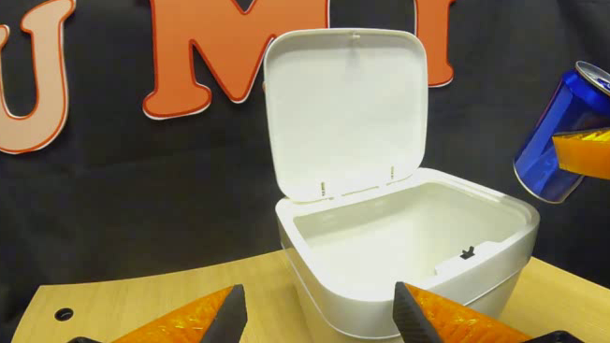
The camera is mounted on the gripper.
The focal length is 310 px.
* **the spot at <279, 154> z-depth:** 30.2 cm
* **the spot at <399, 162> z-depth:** 34.8 cm
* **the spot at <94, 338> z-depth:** 37.4 cm
